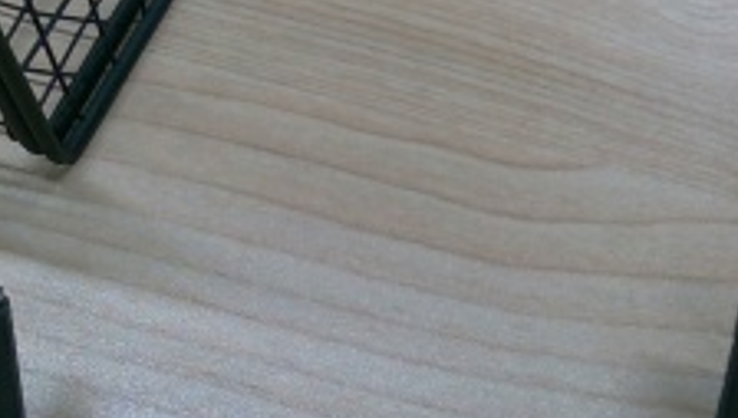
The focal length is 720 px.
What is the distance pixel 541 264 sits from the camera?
11.1 cm

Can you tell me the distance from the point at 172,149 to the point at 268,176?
17 mm

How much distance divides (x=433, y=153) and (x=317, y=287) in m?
0.031

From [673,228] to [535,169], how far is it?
23mm

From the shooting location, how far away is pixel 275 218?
113 millimetres

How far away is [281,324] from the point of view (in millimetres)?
103

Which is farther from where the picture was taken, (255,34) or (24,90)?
(255,34)

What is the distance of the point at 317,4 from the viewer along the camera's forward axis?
0.138 metres

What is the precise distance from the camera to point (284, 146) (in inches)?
4.73

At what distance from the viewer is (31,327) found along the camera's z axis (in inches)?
3.96

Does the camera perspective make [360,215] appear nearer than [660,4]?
Yes

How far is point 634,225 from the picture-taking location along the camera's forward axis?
11.6cm

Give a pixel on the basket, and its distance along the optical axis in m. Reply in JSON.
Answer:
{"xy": [41, 130], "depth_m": 0.106}

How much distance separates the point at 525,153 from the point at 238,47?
0.054 metres

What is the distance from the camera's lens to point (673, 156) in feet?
0.406

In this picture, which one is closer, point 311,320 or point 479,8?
point 311,320

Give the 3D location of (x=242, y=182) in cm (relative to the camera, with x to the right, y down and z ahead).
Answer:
(-2.1, -0.4, 11.6)

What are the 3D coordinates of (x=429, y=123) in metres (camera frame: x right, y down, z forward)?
(0.010, -0.014, 0.124)
